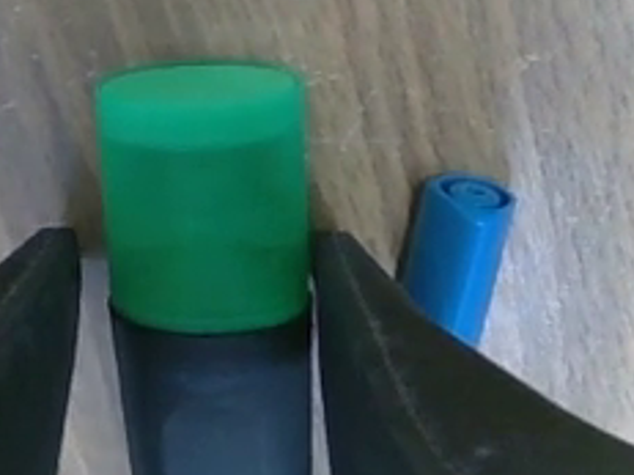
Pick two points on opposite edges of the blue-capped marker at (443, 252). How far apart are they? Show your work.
Real size ≈ 1.3 cm
Edge pixels: (405, 243), (501, 268)
Size in the image = √((501 − 405)² + (268 − 243)²) = 99 px
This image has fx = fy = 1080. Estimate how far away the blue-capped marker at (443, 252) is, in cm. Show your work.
Depth = focal length × real size ÷ size in the image = 1080 × 1.3 ÷ 99 = 14.2 cm
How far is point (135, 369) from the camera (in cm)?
14.5
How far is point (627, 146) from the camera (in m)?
0.143
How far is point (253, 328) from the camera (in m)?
0.138
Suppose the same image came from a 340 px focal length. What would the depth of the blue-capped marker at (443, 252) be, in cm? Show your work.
Depth = focal length × real size ÷ size in the image = 340 × 1.3 ÷ 99 = 4.5 cm
